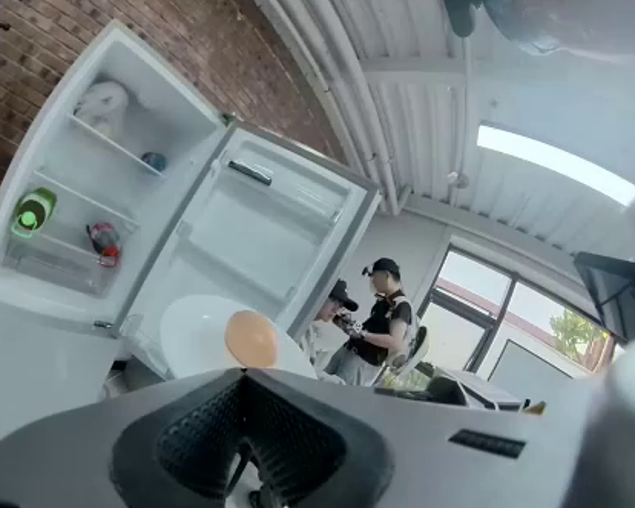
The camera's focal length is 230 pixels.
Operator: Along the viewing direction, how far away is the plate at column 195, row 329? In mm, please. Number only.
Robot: 171
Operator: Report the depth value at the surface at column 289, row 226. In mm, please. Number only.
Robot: 612
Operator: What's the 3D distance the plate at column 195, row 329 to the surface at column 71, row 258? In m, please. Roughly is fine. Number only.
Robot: 0.75
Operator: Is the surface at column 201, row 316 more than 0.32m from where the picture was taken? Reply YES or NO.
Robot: NO
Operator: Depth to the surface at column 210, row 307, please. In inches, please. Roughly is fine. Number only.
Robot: 8
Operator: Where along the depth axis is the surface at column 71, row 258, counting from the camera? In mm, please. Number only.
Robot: 478
